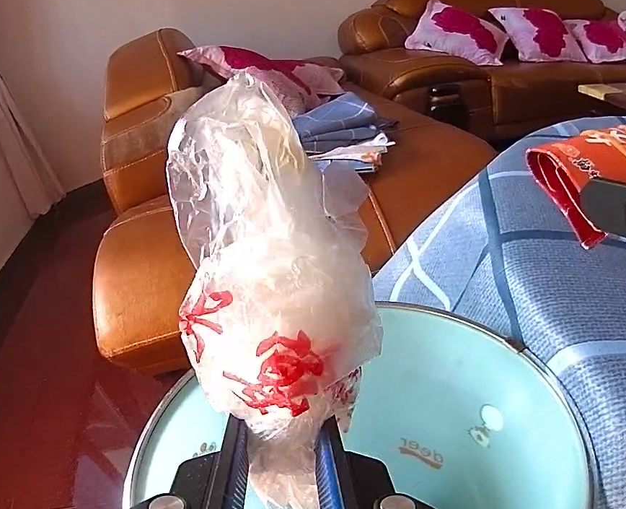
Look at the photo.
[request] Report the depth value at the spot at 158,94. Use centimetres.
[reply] Around 122.1 centimetres.
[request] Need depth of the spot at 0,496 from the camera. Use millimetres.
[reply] It's about 817 millimetres away.
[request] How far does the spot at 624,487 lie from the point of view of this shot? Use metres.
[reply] Looks like 0.133 metres.
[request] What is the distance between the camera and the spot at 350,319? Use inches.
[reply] About 4.3 inches from the camera.
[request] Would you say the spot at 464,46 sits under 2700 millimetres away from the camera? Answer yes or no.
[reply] Yes.
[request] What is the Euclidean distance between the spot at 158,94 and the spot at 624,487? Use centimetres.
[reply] It's about 136.3 centimetres.
